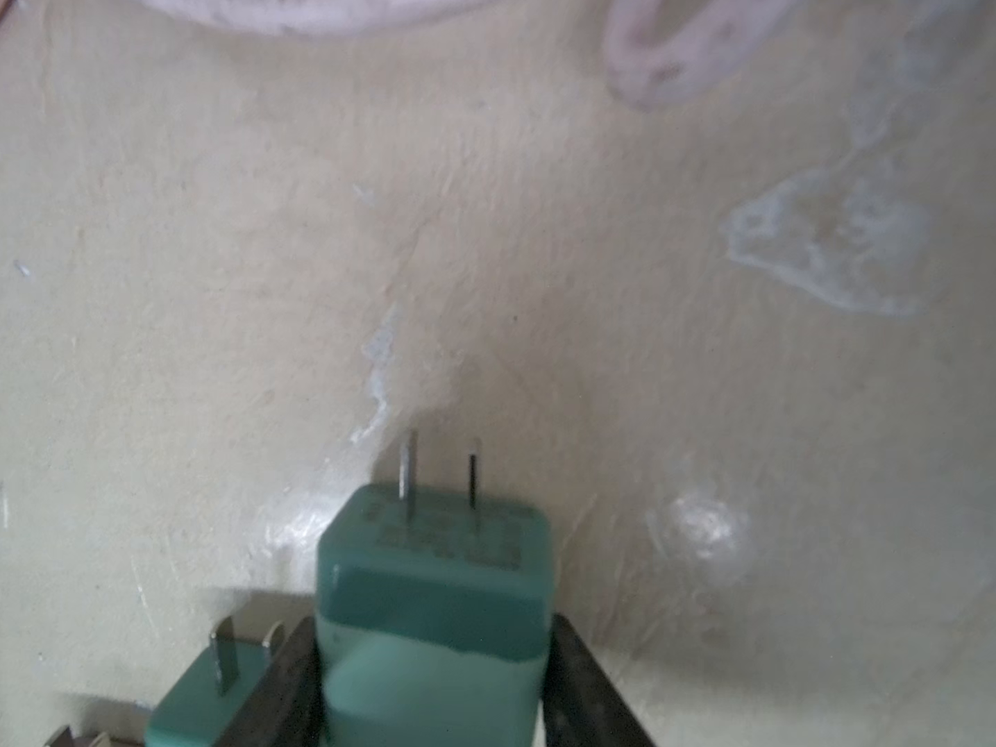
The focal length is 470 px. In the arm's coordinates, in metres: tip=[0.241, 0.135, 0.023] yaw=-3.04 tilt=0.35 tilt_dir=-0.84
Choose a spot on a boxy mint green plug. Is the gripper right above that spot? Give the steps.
Boxy mint green plug: at (434, 565)
Where the gripper would land: (436, 651)
Offset right in the picture ≈ 0.002 m
Offset up in the picture ≈ 0.025 m
Picture right, in the arm's axes = (cos(yaw), sin(yaw)) = (cos(-3.04), sin(-3.04)) = (-0.995, -0.101)
Picture up, in the arm's axes = (-sin(yaw), cos(yaw)) = (0.101, -0.995)
Move = offset right × picture right + offset up × picture up = 0.002 × (-0.995, -0.101) + 0.025 × (0.101, -0.995) = (0.001, -0.025) m
New position = tip + move = (0.241, 0.135) + (0.001, -0.025) = (0.242, 0.110) m
Distance to move = √(0.001² + (-0.025)²) = 0.025 m
Lined up (within 0.02 m)? 0.025 ≥ 0.02, so no
